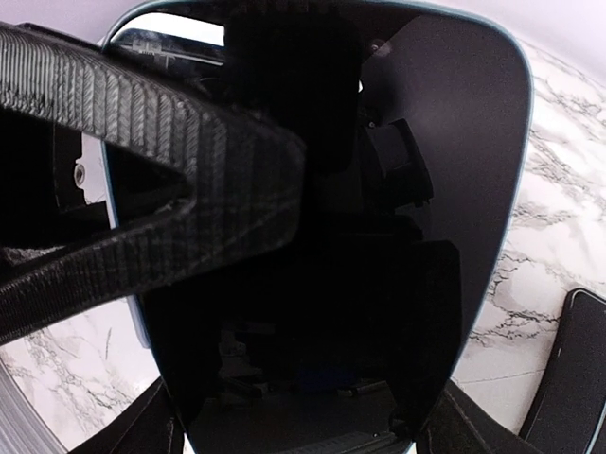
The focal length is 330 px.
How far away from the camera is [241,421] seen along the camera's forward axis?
8.6 centimetres

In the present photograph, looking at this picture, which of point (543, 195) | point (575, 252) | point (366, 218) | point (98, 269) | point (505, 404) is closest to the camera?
point (98, 269)

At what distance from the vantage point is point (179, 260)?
0.145 ft

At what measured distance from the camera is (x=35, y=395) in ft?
0.73

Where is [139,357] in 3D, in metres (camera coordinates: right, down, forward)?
(-0.128, 0.110, 0.233)

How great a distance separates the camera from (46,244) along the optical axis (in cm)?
7.6

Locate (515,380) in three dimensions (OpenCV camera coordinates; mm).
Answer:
(170, 121, 192)

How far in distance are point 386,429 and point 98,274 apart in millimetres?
92

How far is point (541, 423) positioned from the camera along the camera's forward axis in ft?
0.54

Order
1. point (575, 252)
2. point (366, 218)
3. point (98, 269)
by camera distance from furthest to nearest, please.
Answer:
point (575, 252) > point (366, 218) > point (98, 269)

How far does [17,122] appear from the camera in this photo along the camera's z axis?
0.198 ft

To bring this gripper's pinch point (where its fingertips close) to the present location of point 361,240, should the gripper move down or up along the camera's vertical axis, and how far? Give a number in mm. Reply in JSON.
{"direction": "up", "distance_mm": 48}

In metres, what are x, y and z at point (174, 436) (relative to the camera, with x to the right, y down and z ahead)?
(-0.037, 0.065, 0.081)

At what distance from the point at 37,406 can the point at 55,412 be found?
2.9cm

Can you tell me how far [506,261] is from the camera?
0.758 ft

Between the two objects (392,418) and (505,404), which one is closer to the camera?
(392,418)

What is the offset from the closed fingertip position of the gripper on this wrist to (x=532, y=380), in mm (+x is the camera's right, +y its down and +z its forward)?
(186, 71, 96)

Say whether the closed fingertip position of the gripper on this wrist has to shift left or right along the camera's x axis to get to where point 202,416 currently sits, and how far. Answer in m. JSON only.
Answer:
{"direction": "left", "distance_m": 0.028}

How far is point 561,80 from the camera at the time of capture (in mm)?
308

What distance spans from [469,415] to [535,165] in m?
0.30

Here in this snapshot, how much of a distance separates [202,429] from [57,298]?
0.219 ft

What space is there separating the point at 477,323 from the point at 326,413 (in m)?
0.18

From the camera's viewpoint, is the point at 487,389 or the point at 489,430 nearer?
the point at 489,430

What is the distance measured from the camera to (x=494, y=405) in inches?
7.39

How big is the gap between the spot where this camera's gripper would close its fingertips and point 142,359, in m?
0.20

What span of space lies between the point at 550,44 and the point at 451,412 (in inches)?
21.44
